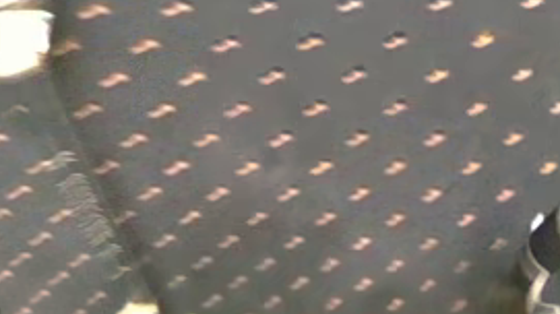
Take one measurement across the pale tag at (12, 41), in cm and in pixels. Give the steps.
Physical size: about 1.7 cm
Endpoints: (12, 11), (12, 77)
Size in pixels = 77 - 11 = 66 px
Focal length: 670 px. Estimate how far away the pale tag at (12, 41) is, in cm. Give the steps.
Depth = focal length * physical size / size in pixels = 670 * 1.7 / 66 = 17.3 cm
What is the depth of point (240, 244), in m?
0.259
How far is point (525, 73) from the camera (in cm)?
20.4
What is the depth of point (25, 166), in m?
0.242
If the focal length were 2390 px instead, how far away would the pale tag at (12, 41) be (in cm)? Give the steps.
Depth = focal length * physical size / size in pixels = 2390 * 1.7 / 66 = 61.6 cm
